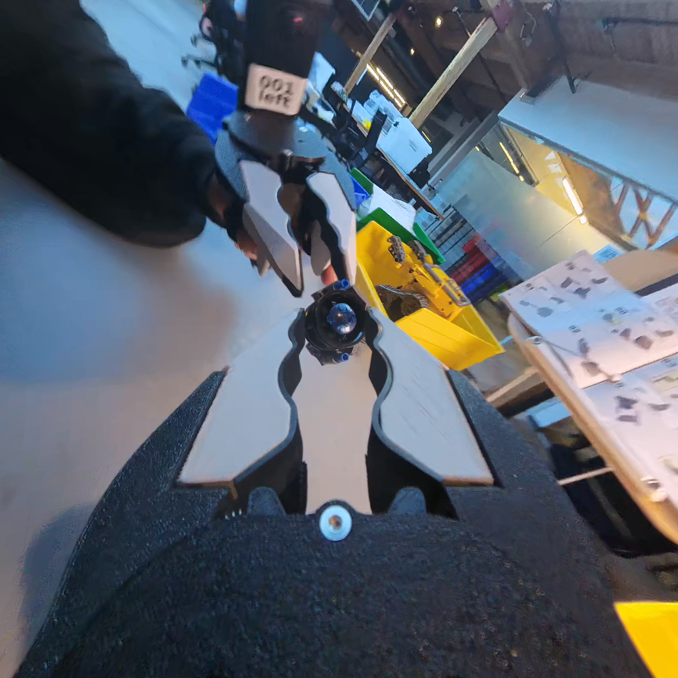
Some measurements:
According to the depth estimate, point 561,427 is 332.8 cm from the camera.
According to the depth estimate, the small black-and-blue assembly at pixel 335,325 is 14.5 cm from the camera.
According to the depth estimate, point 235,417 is 7.7 cm from the camera.
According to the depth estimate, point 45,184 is 23.3 cm from the camera.
